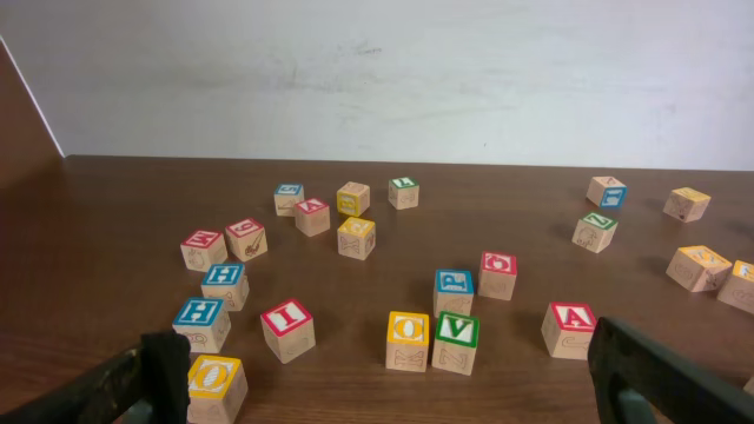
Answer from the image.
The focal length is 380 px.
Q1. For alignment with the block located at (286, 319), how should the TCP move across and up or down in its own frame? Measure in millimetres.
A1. left by 68 and down by 126

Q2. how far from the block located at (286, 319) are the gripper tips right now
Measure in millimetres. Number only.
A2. 208

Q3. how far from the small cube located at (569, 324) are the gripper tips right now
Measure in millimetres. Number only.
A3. 244

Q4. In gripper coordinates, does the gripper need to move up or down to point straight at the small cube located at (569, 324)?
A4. down

